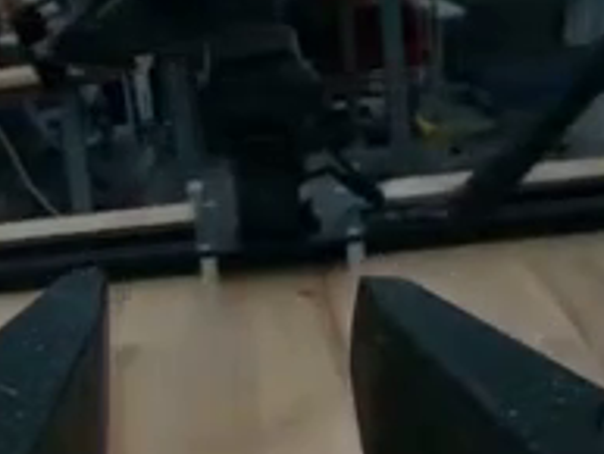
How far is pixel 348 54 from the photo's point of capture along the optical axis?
331.7 centimetres

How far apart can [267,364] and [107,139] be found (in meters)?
2.913

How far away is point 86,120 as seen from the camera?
344.0cm

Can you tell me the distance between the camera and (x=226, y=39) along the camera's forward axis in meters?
0.529

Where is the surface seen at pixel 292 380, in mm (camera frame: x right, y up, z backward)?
(-8, -90, -613)

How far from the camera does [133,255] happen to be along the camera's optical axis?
80.1 centimetres

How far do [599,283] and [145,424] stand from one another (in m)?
0.327

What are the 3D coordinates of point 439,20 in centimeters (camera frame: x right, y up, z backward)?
(44.6, 68.8, -341.7)

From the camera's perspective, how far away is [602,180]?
853 millimetres

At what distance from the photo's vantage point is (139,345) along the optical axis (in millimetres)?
680

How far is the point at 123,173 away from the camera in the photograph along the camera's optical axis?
3428 mm

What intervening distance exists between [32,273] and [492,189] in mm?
365

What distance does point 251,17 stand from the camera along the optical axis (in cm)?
53.1

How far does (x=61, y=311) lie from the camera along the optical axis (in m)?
0.091

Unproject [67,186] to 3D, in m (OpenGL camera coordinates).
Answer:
(-0.780, 0.134, -3.293)
